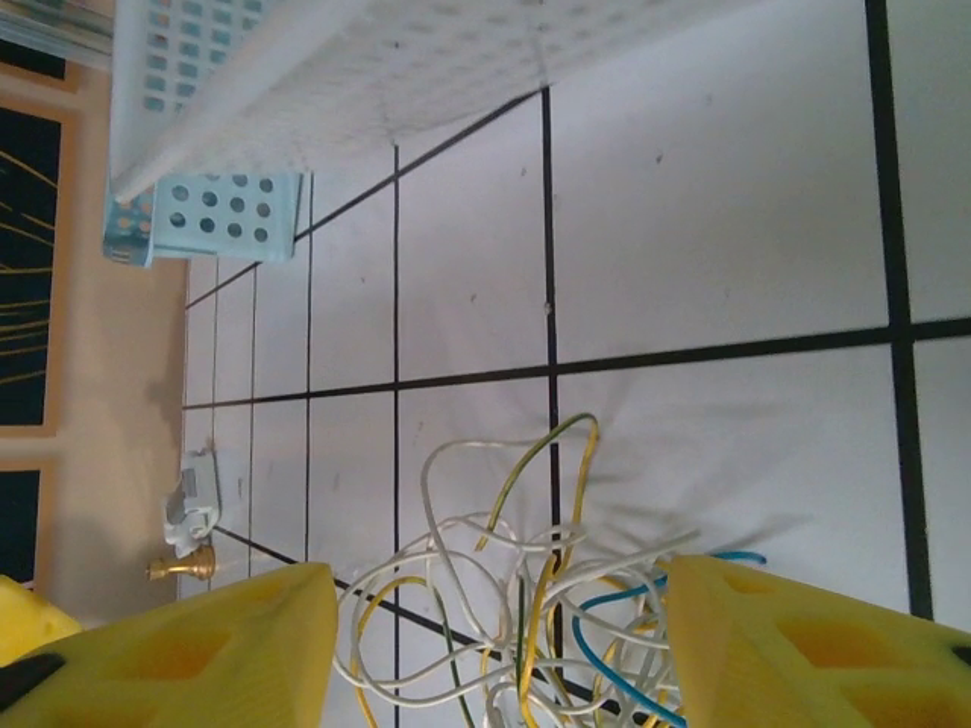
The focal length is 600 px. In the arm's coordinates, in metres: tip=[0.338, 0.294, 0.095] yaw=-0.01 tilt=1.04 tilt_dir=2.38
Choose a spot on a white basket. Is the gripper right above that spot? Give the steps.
White basket: at (331, 79)
Going straight down, the gripper lands at: (761, 544)
Offset right in the picture ≈ -0.061 m
Offset up in the picture ≈ 0.121 m
Picture right, in the arm's axes = (cos(yaw), sin(yaw)) = (cos(-0.01), sin(-0.01)) = (1.000, -0.010)
Picture up, in the arm's axes = (-sin(yaw), cos(yaw)) = (0.010, 1.000)
Move = offset right · picture right + offset up · picture up = -0.061 · (1.000, -0.010) + 0.121 · (0.010, 1.000) = (-0.060, 0.122) m
Target = tip + move = (0.338, 0.294) + (-0.060, 0.122) = (0.278, 0.416) m
Length of the move = √((-0.060)² + 0.122²) = 0.136 m
Lined up (within 0.02 m)? 0.136 ≥ 0.02, so no
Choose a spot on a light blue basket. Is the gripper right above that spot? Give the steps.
Light blue basket: at (231, 216)
Going straight down, the gripper lands at: (761, 544)
Offset right in the picture ≈ -0.274 m
Offset up in the picture ≈ 0.167 m
Picture right, in the arm's axes = (cos(yaw), sin(yaw)) = (cos(-0.01), sin(-0.01)) = (1.000, -0.010)
Picture up, in the arm's axes = (-sin(yaw), cos(yaw)) = (0.010, 1.000)
Move = offset right · picture right + offset up · picture up = -0.274 · (1.000, -0.010) + 0.167 · (0.010, 1.000) = (-0.272, 0.170) m
Target = tip + move = (0.338, 0.294) + (-0.272, 0.170) = (0.066, 0.464) m
Length of the move = √((-0.272)² + 0.170²) = 0.321 m
Lined up (within 0.02 m)? 0.321 ≥ 0.02, so no
